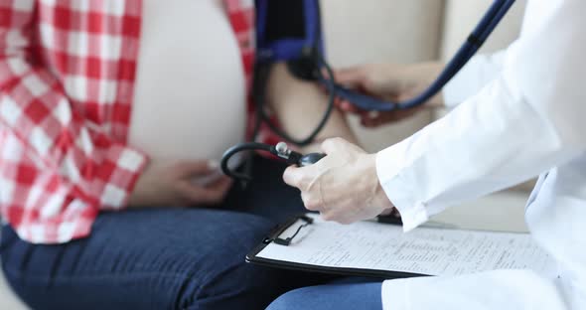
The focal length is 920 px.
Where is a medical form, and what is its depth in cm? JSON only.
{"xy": [404, 250], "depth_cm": 99.5}
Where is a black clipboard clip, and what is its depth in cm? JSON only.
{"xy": [285, 227], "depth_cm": 103.1}
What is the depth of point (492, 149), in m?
0.802
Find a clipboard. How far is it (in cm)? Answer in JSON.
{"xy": [491, 249], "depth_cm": 99.6}
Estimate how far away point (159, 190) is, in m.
1.175
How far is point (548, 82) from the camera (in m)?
0.776
